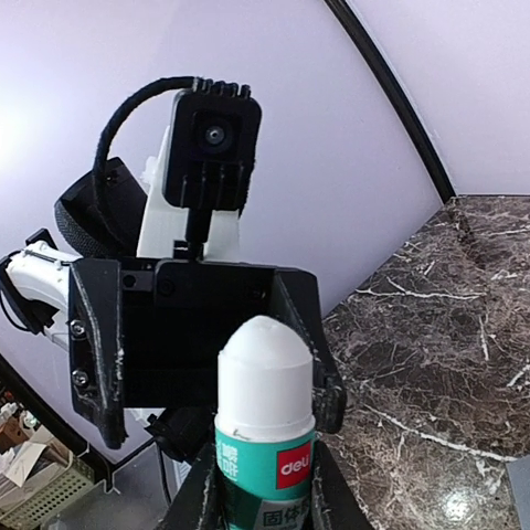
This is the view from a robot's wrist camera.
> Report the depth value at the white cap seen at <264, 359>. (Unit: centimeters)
roughly 7.6 centimeters
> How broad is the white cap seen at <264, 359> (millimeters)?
roughly 20 millimeters
